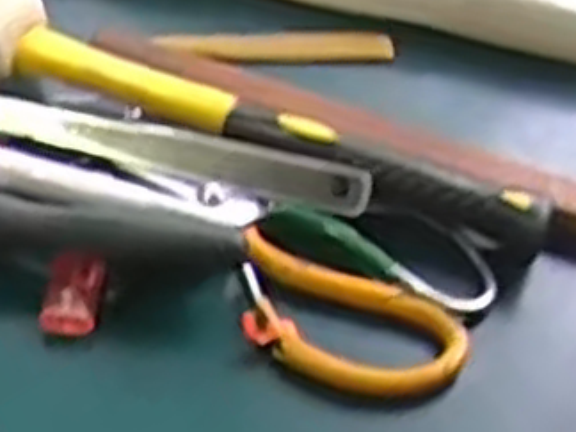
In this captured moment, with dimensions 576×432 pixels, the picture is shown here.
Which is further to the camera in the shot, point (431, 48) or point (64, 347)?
point (431, 48)

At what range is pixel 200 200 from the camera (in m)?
0.507

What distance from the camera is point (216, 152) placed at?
52.0 cm

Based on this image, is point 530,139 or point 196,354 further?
point 530,139

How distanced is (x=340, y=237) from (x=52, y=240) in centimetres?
11.3

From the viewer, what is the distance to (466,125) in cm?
61.4

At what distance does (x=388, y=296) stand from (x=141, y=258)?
96mm

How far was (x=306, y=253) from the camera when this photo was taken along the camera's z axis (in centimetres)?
49.6

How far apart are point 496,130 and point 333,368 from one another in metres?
0.205

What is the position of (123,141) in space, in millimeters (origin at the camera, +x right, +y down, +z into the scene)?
(-69, -32, 524)

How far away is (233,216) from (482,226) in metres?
0.102

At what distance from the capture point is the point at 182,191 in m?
0.508

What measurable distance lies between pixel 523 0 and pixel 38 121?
24.7 cm

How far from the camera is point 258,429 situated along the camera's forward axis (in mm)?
476

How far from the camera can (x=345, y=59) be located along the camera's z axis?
61.1 cm

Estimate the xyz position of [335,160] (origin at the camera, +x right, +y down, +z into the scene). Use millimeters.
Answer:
(20, -23, 517)

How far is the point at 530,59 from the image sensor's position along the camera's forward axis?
634 mm

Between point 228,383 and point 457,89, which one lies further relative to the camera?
point 457,89

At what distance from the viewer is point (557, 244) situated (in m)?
0.528

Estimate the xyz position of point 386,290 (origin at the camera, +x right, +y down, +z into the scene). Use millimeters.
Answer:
(38, 29, 483)

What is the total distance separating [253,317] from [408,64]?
0.203 meters
